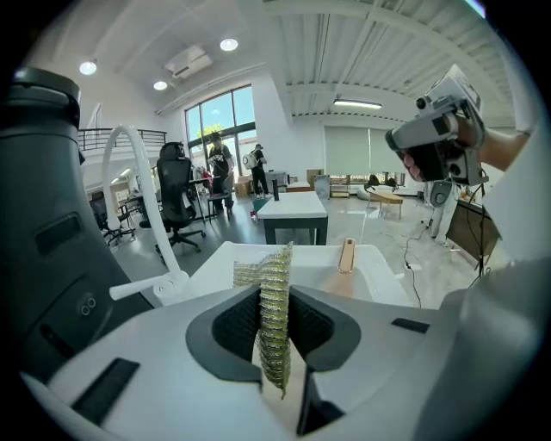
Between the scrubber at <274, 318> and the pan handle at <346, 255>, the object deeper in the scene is the pan handle.
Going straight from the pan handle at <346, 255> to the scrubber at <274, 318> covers 28 cm.
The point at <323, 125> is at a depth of 360 cm.
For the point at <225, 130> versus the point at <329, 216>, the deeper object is the point at <225, 130>.
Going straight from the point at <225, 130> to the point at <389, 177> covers 660 cm.
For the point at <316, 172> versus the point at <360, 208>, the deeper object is the point at <316, 172>.
